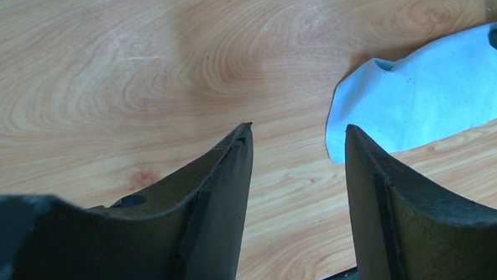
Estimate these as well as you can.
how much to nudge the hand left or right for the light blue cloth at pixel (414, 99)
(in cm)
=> 7.2 cm right
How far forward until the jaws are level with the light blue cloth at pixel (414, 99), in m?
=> 0.056 m
